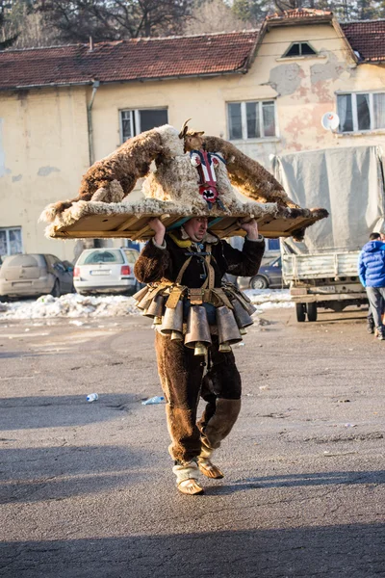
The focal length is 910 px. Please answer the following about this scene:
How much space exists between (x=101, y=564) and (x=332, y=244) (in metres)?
15.1

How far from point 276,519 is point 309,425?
301 cm

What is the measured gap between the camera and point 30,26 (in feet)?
189

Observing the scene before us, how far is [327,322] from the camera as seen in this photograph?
19016 mm

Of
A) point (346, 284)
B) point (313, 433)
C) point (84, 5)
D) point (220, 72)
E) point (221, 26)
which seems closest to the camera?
point (313, 433)

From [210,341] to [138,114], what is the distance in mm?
30288

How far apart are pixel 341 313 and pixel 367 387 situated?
36.0 ft

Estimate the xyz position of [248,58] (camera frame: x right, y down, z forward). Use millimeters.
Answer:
(2096, -8583, 34062)

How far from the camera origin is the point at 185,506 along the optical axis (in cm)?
561

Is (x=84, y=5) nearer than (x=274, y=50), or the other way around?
(x=274, y=50)

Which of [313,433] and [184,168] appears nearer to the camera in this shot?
[184,168]

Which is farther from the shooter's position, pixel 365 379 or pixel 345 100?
pixel 345 100

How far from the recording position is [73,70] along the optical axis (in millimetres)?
35281

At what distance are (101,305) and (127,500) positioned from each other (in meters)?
18.7

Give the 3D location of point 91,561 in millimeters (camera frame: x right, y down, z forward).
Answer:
(-510, 1379, 4641)

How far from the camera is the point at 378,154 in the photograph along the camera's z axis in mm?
19031

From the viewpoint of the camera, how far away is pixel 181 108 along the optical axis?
34969 mm

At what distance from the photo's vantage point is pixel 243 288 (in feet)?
102

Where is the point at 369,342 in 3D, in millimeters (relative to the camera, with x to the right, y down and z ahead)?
(2894, 875, 14992)

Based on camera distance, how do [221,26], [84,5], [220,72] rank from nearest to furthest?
1. [220,72]
2. [84,5]
3. [221,26]

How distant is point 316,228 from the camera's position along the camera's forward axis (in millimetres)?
19109

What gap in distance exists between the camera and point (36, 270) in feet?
93.9

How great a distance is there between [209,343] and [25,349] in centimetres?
1094
